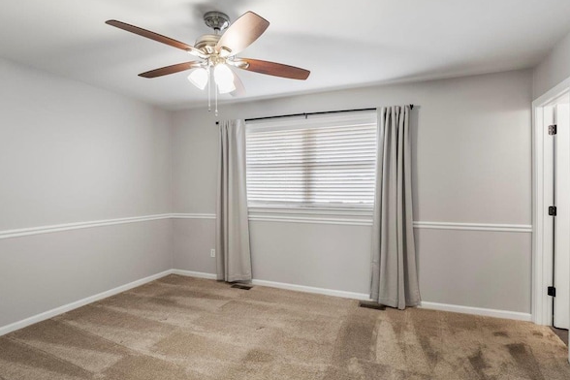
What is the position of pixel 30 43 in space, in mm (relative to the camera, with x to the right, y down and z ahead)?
(-1967, -1135, 2366)

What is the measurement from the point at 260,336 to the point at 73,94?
10.1 feet

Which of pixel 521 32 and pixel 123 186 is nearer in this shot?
pixel 521 32

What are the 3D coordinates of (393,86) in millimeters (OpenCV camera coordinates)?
(1177, -1121, 3214)

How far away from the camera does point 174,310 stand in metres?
3.07

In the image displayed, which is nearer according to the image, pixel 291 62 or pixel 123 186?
pixel 291 62

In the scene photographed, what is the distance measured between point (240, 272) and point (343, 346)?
1.88m

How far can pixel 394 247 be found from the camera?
307 cm

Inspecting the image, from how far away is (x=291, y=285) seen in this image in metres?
3.68

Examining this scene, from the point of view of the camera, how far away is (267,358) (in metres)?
2.20

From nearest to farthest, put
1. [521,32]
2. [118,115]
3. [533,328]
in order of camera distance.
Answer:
[521,32] → [533,328] → [118,115]

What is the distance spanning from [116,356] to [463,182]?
11.2 ft

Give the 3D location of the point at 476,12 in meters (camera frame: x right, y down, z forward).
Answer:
(1.22, -1.13, 1.88)

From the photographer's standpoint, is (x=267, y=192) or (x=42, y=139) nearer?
(x=42, y=139)

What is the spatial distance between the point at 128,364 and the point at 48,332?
104 cm

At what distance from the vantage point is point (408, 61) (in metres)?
2.64

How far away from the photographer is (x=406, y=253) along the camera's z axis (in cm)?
308

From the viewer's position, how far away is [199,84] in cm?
209

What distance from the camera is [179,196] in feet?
14.4

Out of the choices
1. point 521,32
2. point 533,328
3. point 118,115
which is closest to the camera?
point 521,32

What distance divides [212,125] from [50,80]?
1740 millimetres

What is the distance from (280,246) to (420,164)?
6.23ft

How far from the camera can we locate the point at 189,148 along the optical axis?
4.29 m
